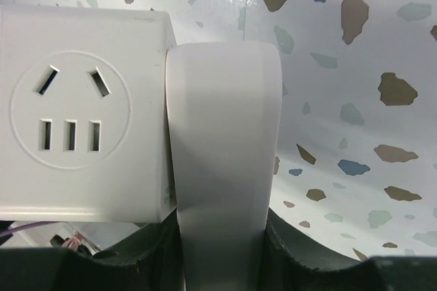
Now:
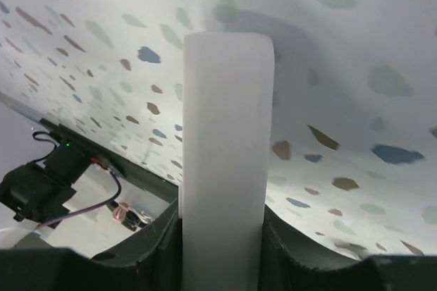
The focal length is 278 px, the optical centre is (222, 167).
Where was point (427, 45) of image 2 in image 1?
[372, 94]
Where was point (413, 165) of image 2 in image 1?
[363, 176]
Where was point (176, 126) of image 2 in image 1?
hidden
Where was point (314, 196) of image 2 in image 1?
[290, 208]
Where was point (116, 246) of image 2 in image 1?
on the gripper
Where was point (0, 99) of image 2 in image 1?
out of view
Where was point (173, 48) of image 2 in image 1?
hidden
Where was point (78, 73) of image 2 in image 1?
hidden
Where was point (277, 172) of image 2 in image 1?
hidden
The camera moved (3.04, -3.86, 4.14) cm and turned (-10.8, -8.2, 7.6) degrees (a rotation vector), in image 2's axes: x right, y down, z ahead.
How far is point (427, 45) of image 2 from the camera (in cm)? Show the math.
Match in image 1: (372, 94)
Lens distortion: small
With the camera's turn undone = (372, 94) rotated by (10.8, 8.2, -7.6) degrees = (427, -3)
Shift in y = -3 - 45 = -48 px
Pixels from centre = -3 - 167 = -170 px
Depth = (focal length × move down - pixels from centre × move ahead) / shift = (278 × (-3.86) - (-170) × 4.14) / (-48) = (-1073.08 - (-703.8)) / (-48) = -369.28 / (-48) = 7.7 cm
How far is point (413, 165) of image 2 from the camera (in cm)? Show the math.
Match in image 1: (363, 176)
Lens distortion: small
With the camera's turn undone = (363, 176) rotated by (10.8, 8.2, -7.6) degrees = (417, 98)
Shift in y = 98 - 165 = -67 px
Pixels from centre = 98 - 167 = -69 px
Depth = (focal length × move down - pixels from centre × move ahead) / shift = (278 × (-3.86) - (-69) × 4.14) / (-67) = (-1073.08 - (-285.66)) / (-67) = -787.42 / (-67) = 11.8 cm
